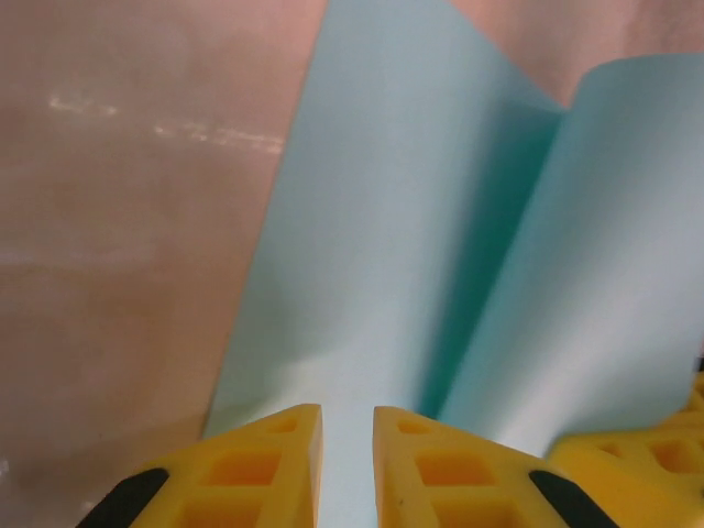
**Pixel [111, 157]: more than 40 mm from the lens or not?**
yes

**need distance pixel [66, 264] to pixel [111, 157]
[mm] Use a full sentence.**
distance from pixel [66, 264] to pixel [111, 157] is roughly 17 mm

**Quick one: depth of pixel [616, 444] in mm? Use a full sentence.**
The photo places pixel [616, 444] at a depth of 111 mm.

**How do pixel [454, 158] and pixel [66, 264] compare, which is closer to the camera? Use a full sentence.**
Of pixel [454, 158] and pixel [66, 264], nearest the camera position is pixel [66, 264].

